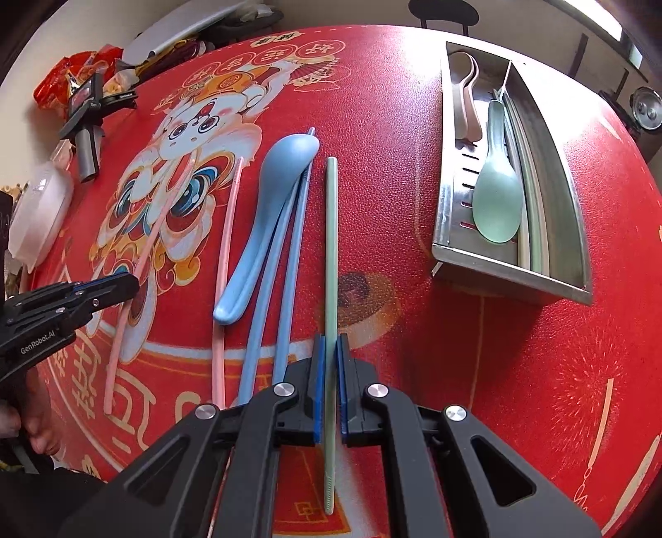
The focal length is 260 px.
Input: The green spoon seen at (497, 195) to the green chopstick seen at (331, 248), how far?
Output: ~4.4 inches
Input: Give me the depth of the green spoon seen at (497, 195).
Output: ~5.1 inches
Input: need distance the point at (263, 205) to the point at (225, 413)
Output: ~4.9 inches
